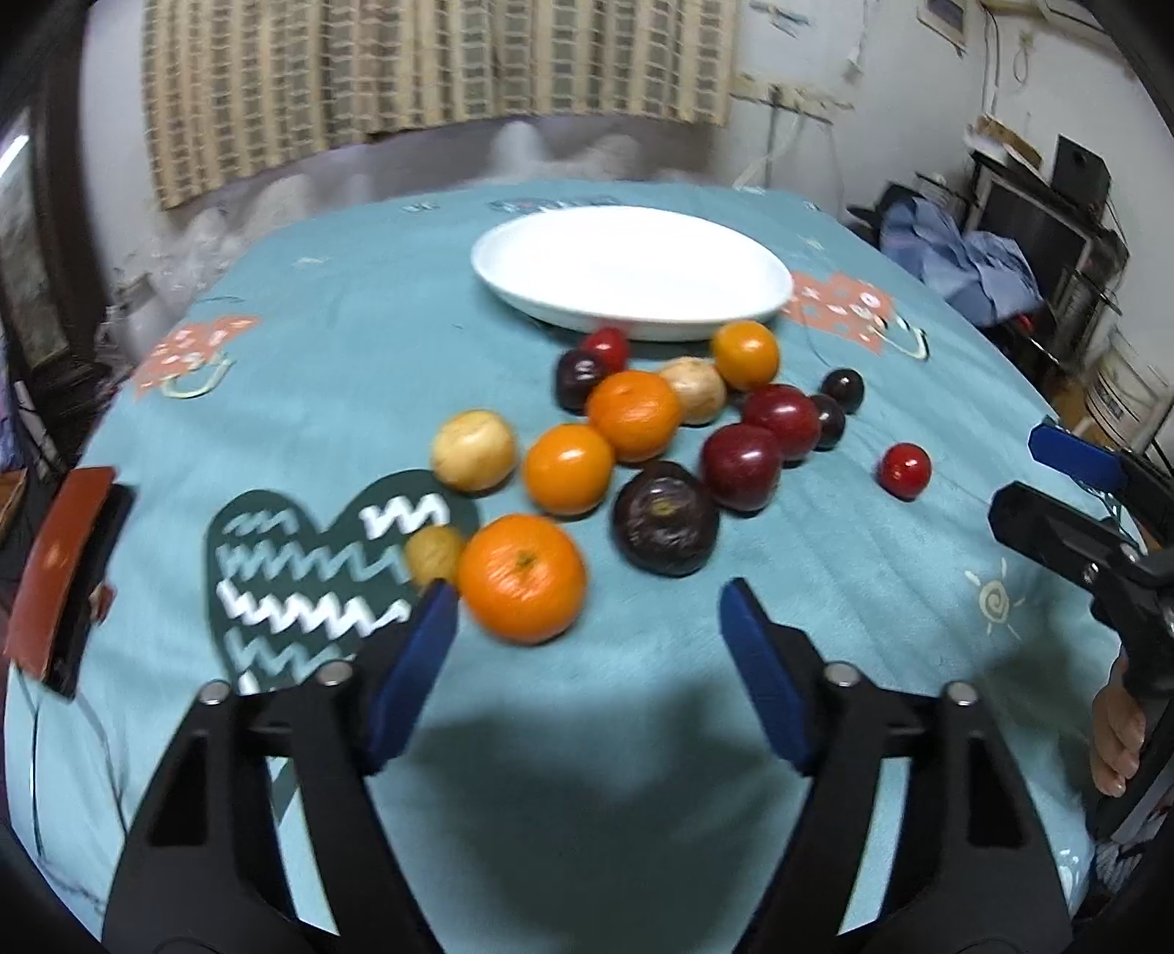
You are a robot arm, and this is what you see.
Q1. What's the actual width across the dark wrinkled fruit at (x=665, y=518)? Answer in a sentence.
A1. A grasp on the dark wrinkled fruit at (x=665, y=518) requires a jaw opening of about 4.6 centimetres.

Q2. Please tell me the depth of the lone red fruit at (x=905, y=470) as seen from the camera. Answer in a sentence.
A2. From the viewpoint of this photo, the lone red fruit at (x=905, y=470) is 19.7 centimetres away.

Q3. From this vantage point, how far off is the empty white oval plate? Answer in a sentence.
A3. Relative to the camera, the empty white oval plate sits at a depth of 36.3 centimetres.

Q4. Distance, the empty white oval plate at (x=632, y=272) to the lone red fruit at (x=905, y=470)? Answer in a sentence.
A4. Measured in 3D, the distance from the empty white oval plate to the lone red fruit at (x=905, y=470) is 27.0 centimetres.

